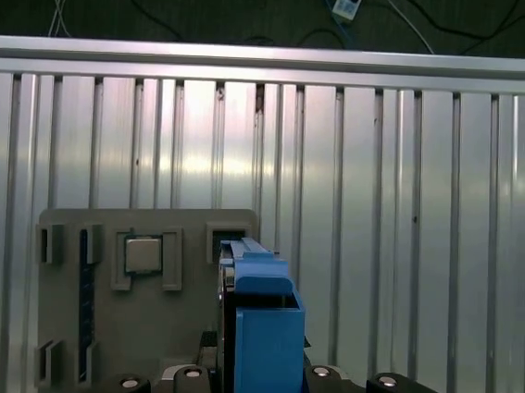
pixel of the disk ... Not in the image.
pixel of the holder plate ... 156,324
slatted metal table position in the image ... 377,213
pixel of the small square silver chip ... 143,254
